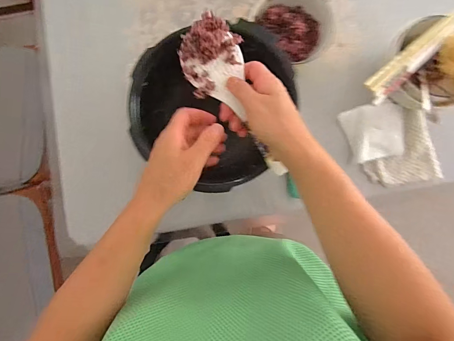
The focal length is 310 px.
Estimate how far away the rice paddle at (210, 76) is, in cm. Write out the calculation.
Edge pixels: (222, 18), (275, 173)
Physical size ≈ 18.8 cm
Apparent size = √((275 − 222)² + (173 − 18)²) = 164 px
Distance from the camera = focal length × physical size / apparent size = 310 × 18.8 / 164 = 35.5 cm
